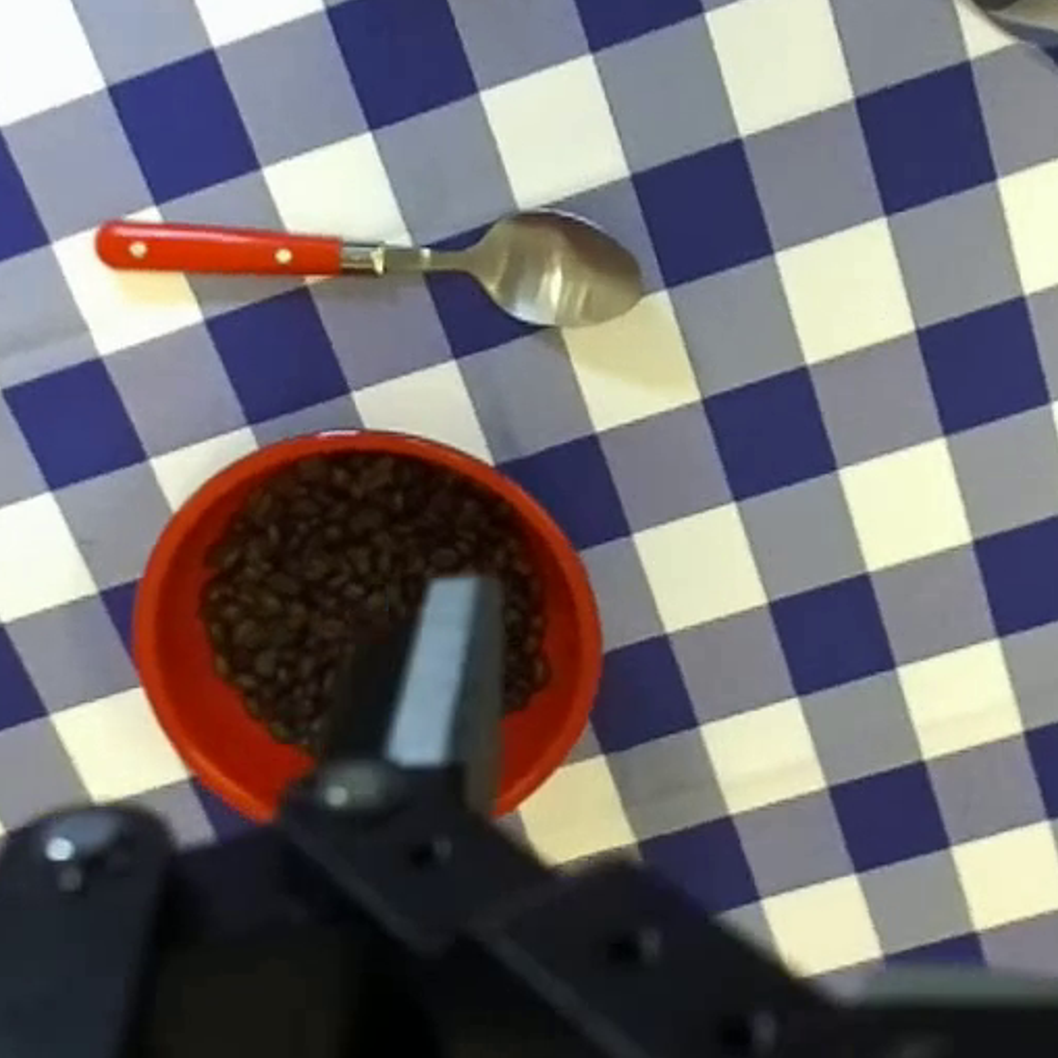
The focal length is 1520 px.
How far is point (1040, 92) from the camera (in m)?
0.526
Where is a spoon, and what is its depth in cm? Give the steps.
Location: (551, 267)
Endpoints: (111, 268), (637, 268)
Span in the image = 637 - 111 = 526 px
Real span ≈ 18.5 cm
Depth = focal length * real span / span in the image = 1520 * 18.5 / 526 = 53.5 cm
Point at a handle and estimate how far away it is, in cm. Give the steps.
Location: (136, 246)
Endpoints: (96, 243), (342, 260)
Span in the image = sqrt((342 - 96)^2 + (260 - 243)^2) = 247 px
Real span ≈ 8.6 cm
Depth = focal length * real span / span in the image = 1520 * 8.6 / 247 = 52.9 cm
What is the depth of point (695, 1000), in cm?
8.6
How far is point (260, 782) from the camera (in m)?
0.576
